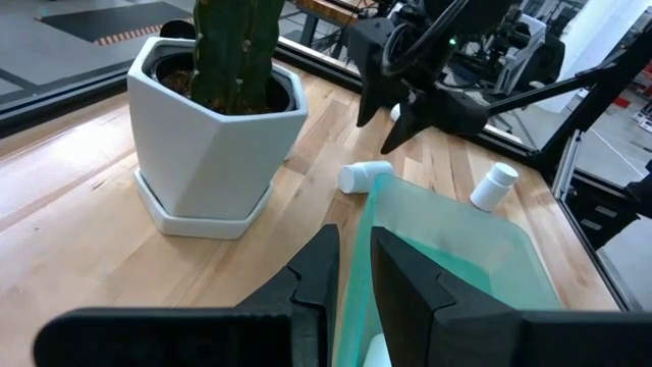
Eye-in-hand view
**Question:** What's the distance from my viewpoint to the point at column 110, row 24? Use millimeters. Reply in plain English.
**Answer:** Seen from the camera, the point at column 110, row 24 lies at a depth of 2810 mm.

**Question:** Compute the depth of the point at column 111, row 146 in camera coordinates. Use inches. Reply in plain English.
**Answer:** The range from the camera to the point at column 111, row 146 is 14 in.

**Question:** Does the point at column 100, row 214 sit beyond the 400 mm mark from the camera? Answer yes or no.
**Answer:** No.

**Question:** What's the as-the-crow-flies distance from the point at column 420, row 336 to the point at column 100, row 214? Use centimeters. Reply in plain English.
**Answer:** Straight-line distance, the point at column 420, row 336 to the point at column 100, row 214: 31 cm.

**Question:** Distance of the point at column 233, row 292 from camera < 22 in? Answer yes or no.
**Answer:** Yes.

